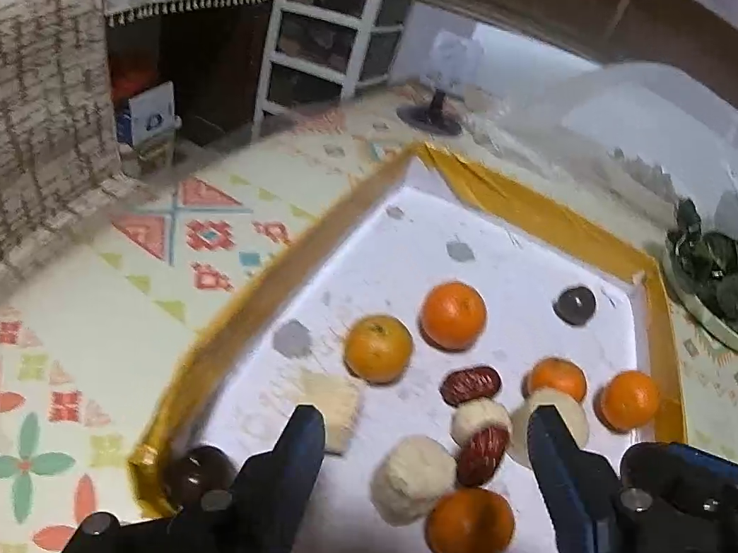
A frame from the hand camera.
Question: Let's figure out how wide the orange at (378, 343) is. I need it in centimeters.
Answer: 3.2 cm

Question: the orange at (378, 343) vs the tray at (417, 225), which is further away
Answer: the tray

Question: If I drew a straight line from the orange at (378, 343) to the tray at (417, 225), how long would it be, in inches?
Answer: 5.8 in

